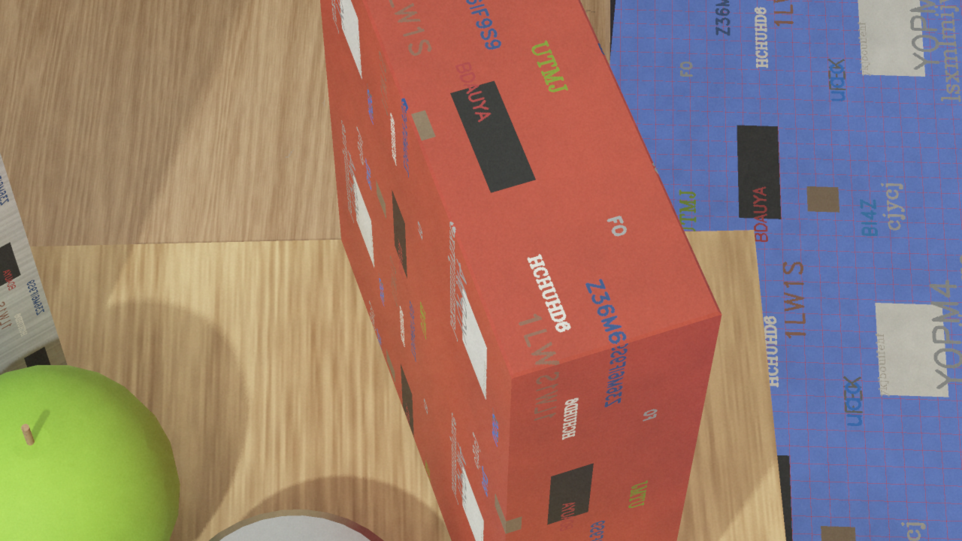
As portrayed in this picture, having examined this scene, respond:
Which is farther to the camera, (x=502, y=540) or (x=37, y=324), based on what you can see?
(x=37, y=324)

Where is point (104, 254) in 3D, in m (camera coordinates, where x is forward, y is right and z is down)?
(0.855, -0.137, -0.006)

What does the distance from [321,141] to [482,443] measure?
0.797 ft

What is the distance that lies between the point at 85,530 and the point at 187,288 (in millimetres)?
142

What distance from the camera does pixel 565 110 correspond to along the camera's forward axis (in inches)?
24.80

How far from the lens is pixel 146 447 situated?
747 mm

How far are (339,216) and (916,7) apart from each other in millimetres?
979

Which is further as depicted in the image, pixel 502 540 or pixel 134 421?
pixel 134 421

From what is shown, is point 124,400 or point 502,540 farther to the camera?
point 124,400

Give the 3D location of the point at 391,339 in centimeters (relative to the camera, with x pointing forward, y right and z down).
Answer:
(79.9, -3.0, 2.3)

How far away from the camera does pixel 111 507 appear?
2.404ft

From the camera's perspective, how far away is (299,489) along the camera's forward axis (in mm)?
809

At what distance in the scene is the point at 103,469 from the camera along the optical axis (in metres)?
0.73

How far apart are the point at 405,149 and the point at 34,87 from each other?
0.29 meters

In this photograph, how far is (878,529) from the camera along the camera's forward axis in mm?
1524

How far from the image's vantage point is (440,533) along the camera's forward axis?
2.629ft

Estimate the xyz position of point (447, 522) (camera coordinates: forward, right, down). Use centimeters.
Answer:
(79.5, -1.1, 8.5)

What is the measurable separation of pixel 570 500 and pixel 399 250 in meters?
0.10

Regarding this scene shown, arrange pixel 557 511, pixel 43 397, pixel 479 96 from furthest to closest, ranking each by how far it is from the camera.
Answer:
pixel 43 397 → pixel 557 511 → pixel 479 96

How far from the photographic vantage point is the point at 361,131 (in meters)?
0.72

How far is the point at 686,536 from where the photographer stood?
2.629 ft

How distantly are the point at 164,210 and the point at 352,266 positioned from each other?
0.08 meters

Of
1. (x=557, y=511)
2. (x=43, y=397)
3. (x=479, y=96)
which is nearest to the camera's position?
(x=479, y=96)
